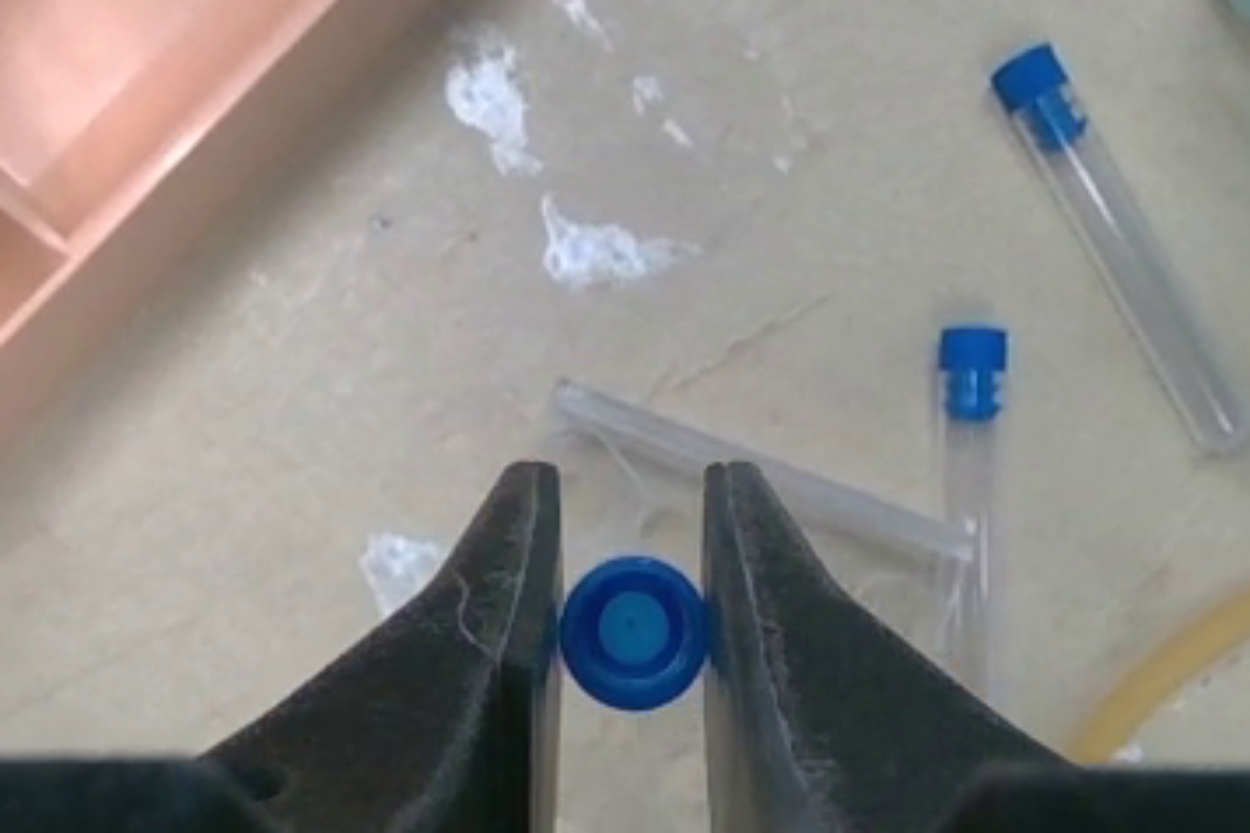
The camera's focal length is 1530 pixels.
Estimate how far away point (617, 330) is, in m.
0.288
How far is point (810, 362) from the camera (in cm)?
28.9
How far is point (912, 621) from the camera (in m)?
0.285
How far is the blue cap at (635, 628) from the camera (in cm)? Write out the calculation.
Real span: about 1.2 cm
Opposite edges: (635, 558), (635, 708)
Span in the image = 708 - 558 = 150 px
Depth = focal length * real span / span in the image = 1530 * 1.2 / 150 = 12.2 cm
